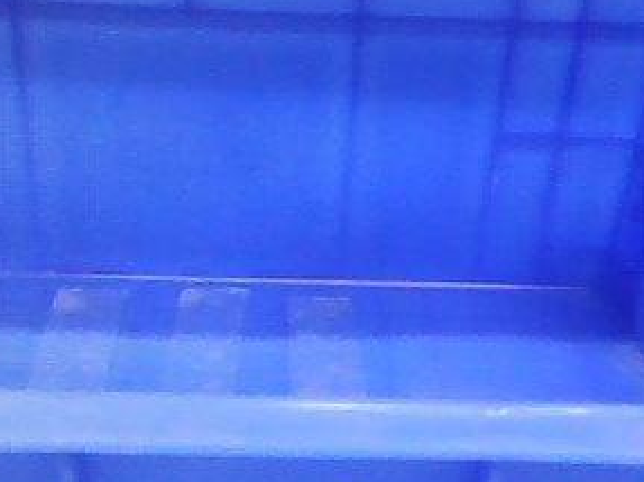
the spot at (54, 126) vs the spot at (30, 453) closest = spot at (30, 453)
estimated depth of the spot at (470, 133) (cm) = 46.2
distance from camera to the spot at (575, 236) (cm) = 48.5
the spot at (532, 272) distance from lens (cm) = 49.3
the spot at (252, 144)–the spot at (470, 133) distance (cm) = 9.1
the spot at (252, 144) camera depth (cm) = 46.1
